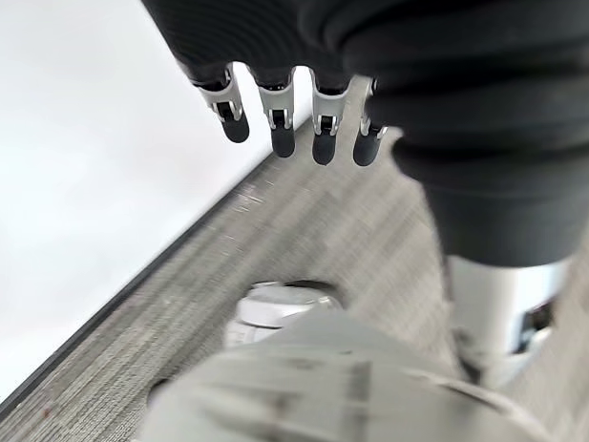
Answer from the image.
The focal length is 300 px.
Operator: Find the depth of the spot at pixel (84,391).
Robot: roughly 51.7 cm
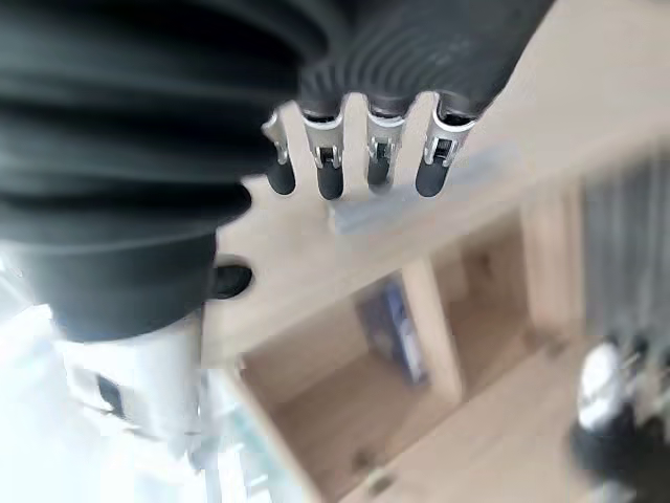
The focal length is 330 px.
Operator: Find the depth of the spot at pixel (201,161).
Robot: roughly 8.0 cm
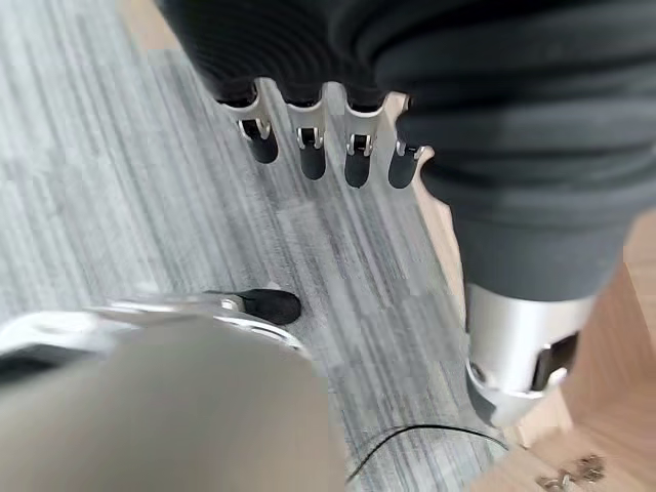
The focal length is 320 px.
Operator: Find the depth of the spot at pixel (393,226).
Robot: roughly 63.3 cm
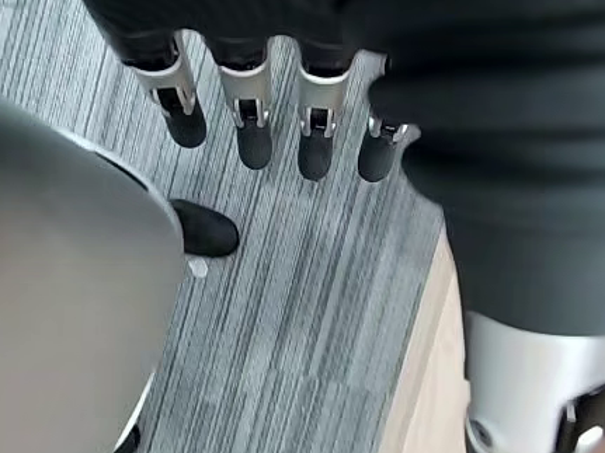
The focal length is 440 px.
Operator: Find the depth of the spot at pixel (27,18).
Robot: roughly 56.0 cm
